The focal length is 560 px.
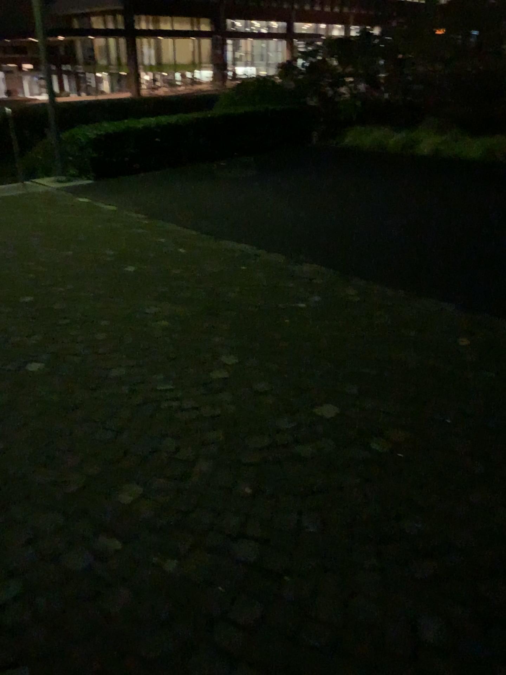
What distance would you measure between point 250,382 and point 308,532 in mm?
980

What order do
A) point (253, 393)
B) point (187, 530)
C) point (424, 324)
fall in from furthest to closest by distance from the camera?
point (424, 324), point (253, 393), point (187, 530)

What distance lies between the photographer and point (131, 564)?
174 cm

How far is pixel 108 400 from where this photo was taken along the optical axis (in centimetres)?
258

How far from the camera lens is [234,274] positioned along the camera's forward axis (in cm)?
414

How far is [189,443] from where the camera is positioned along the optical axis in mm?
2287

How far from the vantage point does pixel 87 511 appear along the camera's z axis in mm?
1940

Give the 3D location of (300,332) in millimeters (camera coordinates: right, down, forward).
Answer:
(277, 12, 3209)

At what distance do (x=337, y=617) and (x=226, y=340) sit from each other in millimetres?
1779

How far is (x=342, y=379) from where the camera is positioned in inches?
107

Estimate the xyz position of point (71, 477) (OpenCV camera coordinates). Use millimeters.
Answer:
(-678, 551, 2107)

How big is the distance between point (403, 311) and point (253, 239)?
1.86 metres

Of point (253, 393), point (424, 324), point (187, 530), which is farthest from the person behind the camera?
point (424, 324)

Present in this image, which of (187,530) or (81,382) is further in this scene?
(81,382)

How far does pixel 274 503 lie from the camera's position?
1.96 metres

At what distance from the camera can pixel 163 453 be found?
2227 mm

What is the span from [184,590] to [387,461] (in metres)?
0.91

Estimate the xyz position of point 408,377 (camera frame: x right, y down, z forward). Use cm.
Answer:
(76, 23, 272)

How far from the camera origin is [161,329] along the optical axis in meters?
3.27

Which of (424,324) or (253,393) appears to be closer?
(253,393)

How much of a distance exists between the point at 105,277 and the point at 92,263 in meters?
0.38

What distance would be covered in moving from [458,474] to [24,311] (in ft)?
9.10

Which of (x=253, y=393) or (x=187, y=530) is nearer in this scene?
(x=187, y=530)
